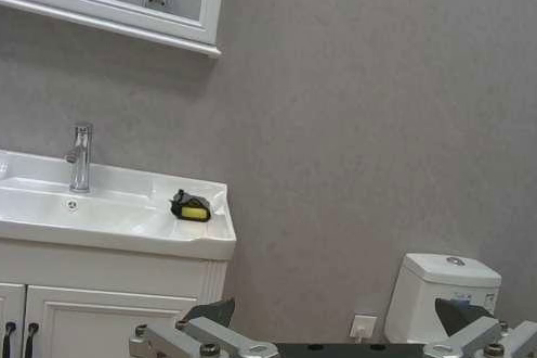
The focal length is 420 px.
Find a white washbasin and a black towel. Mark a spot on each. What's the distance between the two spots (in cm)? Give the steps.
White washbasin: at (138, 241), depth ≈ 83.7 cm
Black towel: at (192, 207), depth ≈ 111.2 cm
Offset in the image plane ≈ 7.3 cm
Depth offset = 111.2 - 83.7 = 27.5 cm
Total distance = sqrt(offset in the image plane^2 + depth offset^2) = sqrt(7.3^2 + 27.5^2) = 28.5 cm
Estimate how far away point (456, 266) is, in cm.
148.8
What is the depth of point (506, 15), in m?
1.419
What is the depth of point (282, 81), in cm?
129.3
